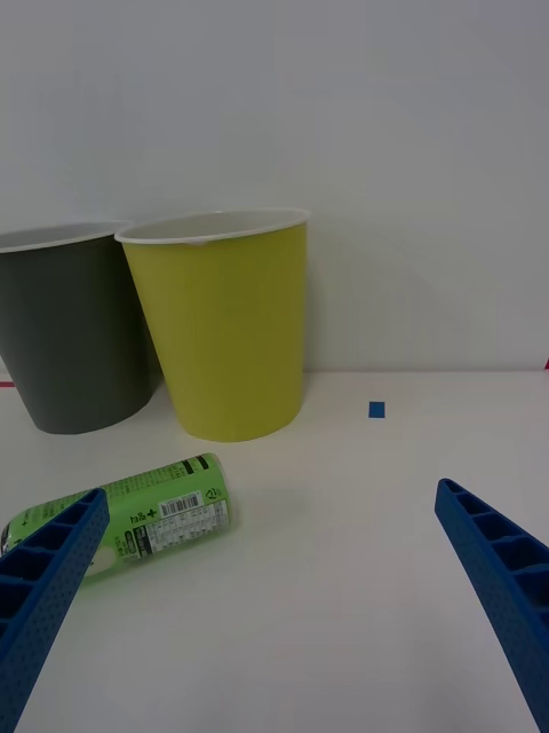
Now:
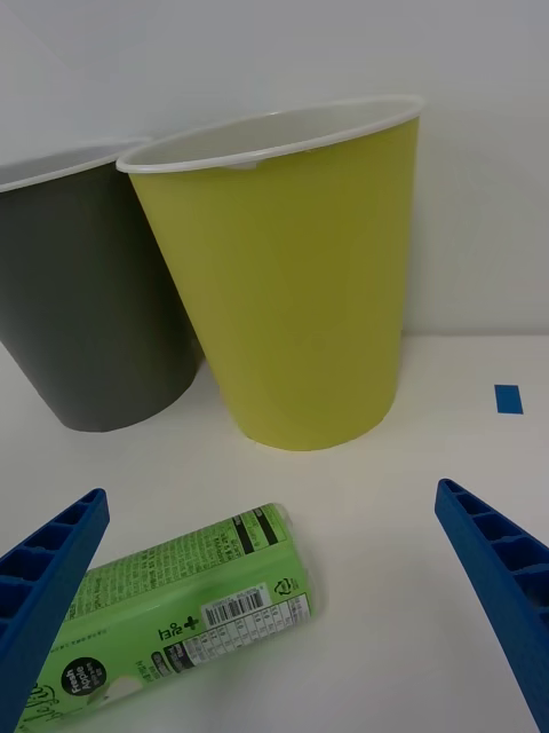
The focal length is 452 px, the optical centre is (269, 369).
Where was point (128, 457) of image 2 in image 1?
[98, 449]
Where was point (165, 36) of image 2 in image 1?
[148, 158]
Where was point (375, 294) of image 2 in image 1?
[279, 328]
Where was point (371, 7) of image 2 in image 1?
[282, 157]
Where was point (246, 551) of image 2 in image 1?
[189, 472]
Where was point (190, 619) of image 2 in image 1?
[151, 510]
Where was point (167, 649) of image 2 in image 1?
[135, 530]
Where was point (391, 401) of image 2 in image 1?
[296, 411]
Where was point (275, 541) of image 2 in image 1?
[207, 467]
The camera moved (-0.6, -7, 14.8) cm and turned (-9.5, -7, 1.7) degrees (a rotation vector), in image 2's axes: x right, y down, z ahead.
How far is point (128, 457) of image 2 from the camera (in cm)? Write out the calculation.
In image 1: (98, 449)
Lens distortion: small
Corrected for the turn = (98, 449) rotated by (9.5, 7, -1.7) degrees = (162, 376)
Disparity in y = 376 - 457 = -81 px
Pixels from centre = 376 - 369 = 7 px
Depth = (focal length * move down - pixels from centre * move ahead) / disparity = (452 * (-7) - 7 * 14.8) / (-81) = (-3164 - 103.6) / (-81) = -3267.6 / (-81) = 40.3 cm
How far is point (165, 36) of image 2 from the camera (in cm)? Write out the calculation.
In image 1: (148, 158)
Lens distortion: too large to triangulate
Depth: about 37.5 cm
